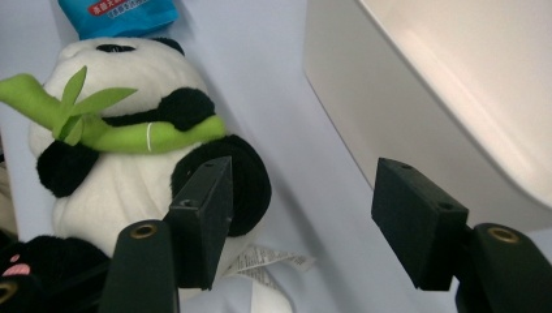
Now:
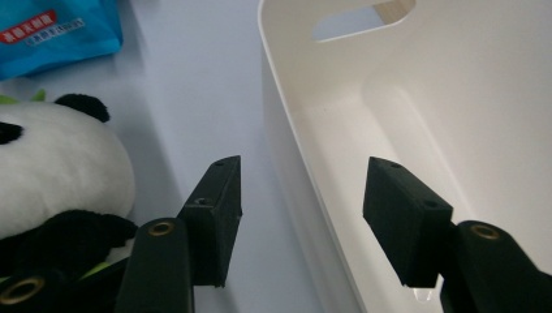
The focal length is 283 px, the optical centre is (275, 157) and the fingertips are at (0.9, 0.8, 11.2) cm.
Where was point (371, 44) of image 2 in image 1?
out of view
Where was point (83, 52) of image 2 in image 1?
[151, 22]
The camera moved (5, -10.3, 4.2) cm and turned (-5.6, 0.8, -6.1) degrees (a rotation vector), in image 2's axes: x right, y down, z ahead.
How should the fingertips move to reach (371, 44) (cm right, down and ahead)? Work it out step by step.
In image 1: out of view, so can't triangulate
Depth ≈ 24.0 cm
Right of the camera = (x - centre x) × depth / focal length = (371 - 275) × 24.0 / 283 = 8.1 cm
Down from the camera = (y - centre y) × depth / focal length = (44 - 157) × 24.0 / 283 = -9.6 cm
Offset = (right, down, depth) - fingertips = (8.1, -9.6, 24.0) - (0.9, 0.8, 11.2) = (7.2, -10.4, 12.8) cm
Between the fingers? no
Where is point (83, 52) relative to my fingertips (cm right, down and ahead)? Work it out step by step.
In image 1: (151, 22)
Lens distortion: small
Corrected for the turn = (151, 22) rotated by (5.6, -0.8, 6.1) degrees = (157, -28)
Parallax in y = -28 - 52 = -80 px
Pixels from centre = -28 - 157 = -185 px
Depth = (focal length × move down - pixels from centre × move ahead) / parallax = (283 × (-10.3) - (-185) × 4.2) / (-80) = (-2914.9 - (-777)) / (-80) = -2137.9 / (-80) = 26.7 cm
Right of the camera ≈ -18.3 cm
Down from the camera ≈ -9.9 cm
Offset = (right, down, depth) - fingertips = (-18.3, -9.9, 26.7) - (0.9, 0.8, 11.2) = (-19.2, -10.7, 15.5) cm
Between the fingers? no
